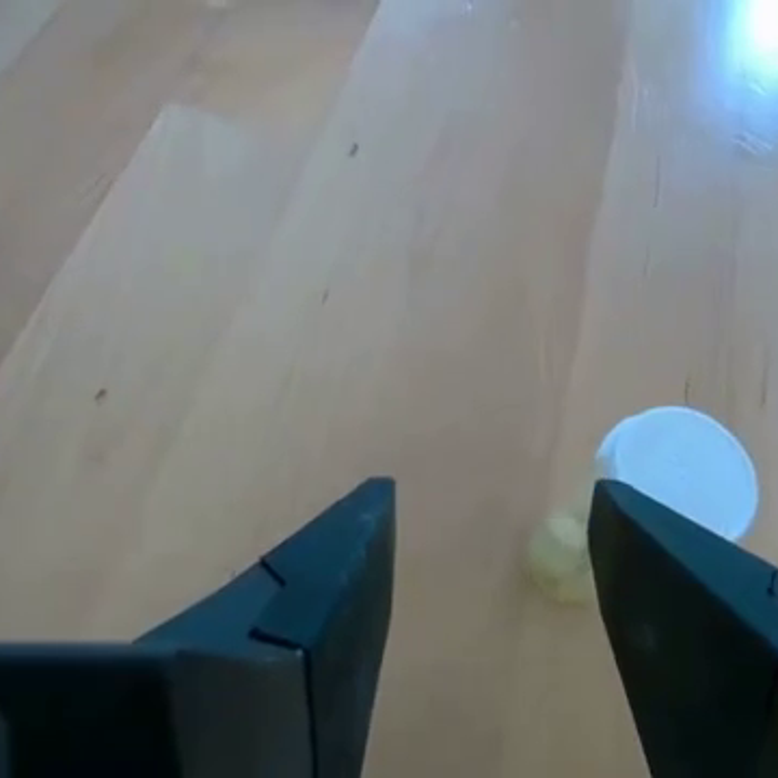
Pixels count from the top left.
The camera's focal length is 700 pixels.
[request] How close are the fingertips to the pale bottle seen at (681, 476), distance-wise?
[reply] 36 mm.
